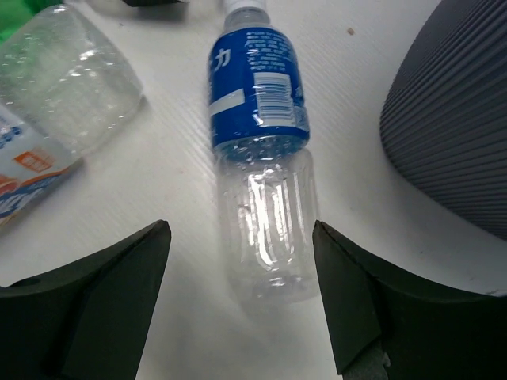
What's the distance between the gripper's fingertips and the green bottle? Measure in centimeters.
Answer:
Estimated at 21.7 centimetres.
